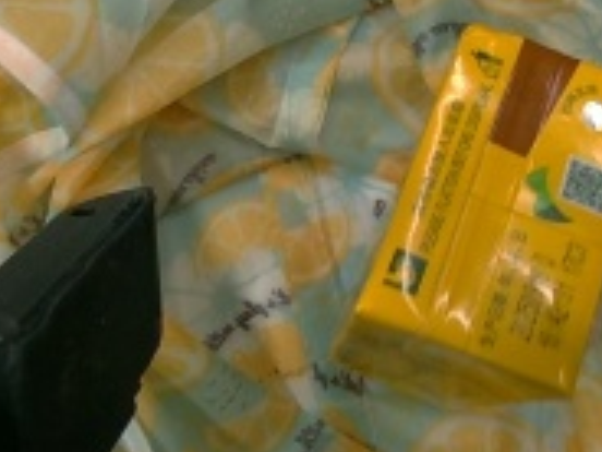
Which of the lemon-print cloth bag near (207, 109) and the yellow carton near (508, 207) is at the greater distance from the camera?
lemon-print cloth bag

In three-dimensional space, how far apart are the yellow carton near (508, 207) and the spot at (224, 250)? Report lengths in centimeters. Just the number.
12.0

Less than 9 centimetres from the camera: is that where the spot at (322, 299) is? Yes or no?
No

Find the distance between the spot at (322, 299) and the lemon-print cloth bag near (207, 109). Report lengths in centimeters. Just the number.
7.0

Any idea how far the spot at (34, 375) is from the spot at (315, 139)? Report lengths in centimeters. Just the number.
16.1

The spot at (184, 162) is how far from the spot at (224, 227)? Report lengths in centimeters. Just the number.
2.4

